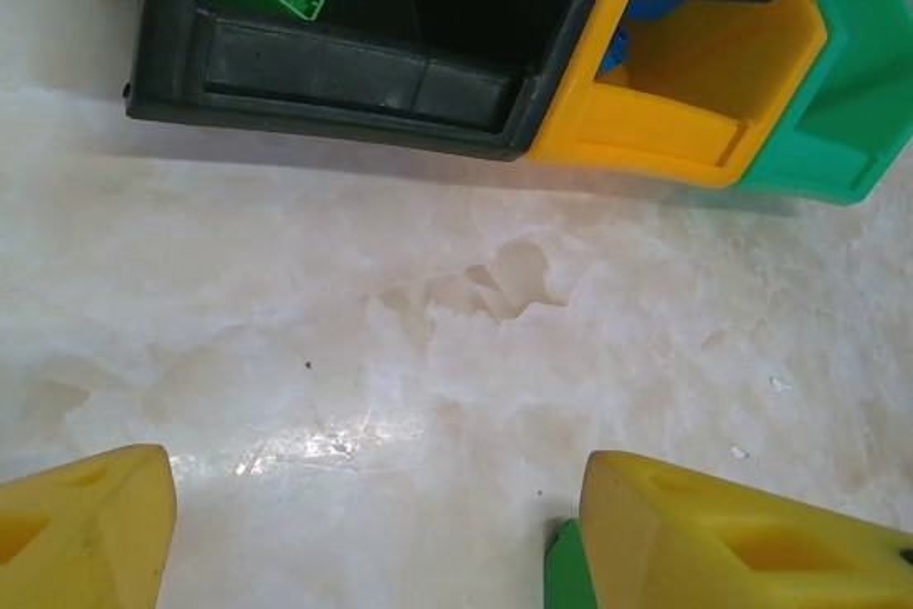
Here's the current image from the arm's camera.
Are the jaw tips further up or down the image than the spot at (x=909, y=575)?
In the image, the jaw tips appear further up.
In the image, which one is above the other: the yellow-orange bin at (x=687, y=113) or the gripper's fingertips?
In the image, the yellow-orange bin at (x=687, y=113) is above the gripper's fingertips.
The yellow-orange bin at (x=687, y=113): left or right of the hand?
My answer: right.
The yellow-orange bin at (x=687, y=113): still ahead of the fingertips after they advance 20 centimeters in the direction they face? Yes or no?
no
